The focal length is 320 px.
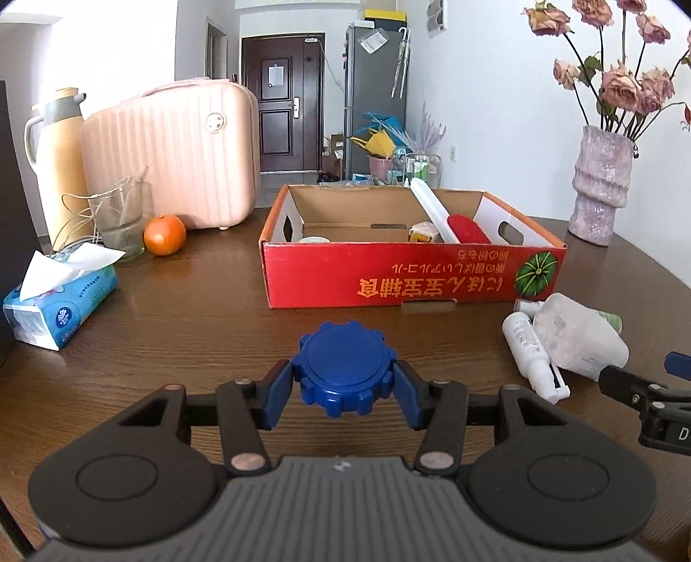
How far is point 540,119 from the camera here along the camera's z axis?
92.2 centimetres

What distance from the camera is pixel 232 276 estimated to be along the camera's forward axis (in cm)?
36.9

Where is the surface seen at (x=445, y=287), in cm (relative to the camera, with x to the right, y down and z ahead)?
(10.1, -0.1, 31.3)

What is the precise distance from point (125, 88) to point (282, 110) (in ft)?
8.420

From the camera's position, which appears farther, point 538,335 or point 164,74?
point 164,74

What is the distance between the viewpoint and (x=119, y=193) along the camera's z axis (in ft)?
1.243

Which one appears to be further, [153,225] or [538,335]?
[153,225]

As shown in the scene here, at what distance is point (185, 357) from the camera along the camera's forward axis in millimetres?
250

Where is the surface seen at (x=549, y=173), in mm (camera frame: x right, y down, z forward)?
(739, -413, 938)

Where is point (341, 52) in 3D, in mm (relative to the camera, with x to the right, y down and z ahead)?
(-32, -3274, 3632)

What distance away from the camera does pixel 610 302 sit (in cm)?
33.3

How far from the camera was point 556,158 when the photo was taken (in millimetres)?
882

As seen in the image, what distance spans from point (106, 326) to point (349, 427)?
272 mm

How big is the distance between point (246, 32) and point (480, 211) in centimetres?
475.0

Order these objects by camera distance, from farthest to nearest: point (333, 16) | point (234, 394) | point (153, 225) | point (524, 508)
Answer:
point (333, 16) → point (153, 225) → point (234, 394) → point (524, 508)

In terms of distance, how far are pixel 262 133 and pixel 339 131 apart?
112.1 cm

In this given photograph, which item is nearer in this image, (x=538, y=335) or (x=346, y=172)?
(x=538, y=335)

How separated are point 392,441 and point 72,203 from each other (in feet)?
2.039

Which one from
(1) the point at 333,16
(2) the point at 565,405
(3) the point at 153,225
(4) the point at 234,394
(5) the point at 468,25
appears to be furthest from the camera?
(1) the point at 333,16

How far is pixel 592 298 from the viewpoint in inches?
13.52

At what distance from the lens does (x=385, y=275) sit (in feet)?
0.982

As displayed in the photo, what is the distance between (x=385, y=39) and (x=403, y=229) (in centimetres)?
280.9

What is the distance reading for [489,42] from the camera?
3.636 feet
